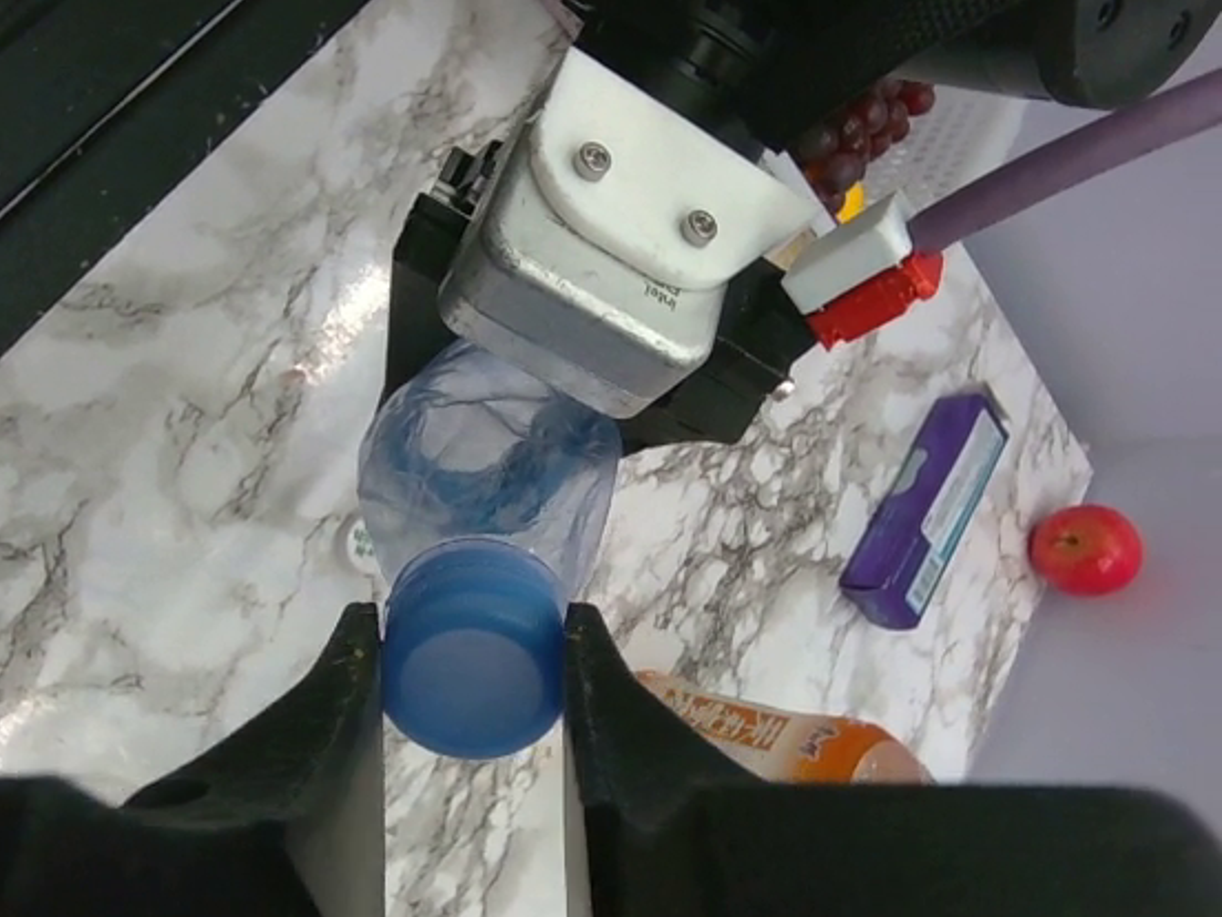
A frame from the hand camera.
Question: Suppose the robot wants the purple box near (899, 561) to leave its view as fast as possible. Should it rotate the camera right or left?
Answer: left

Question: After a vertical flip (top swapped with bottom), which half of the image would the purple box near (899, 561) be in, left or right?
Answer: right

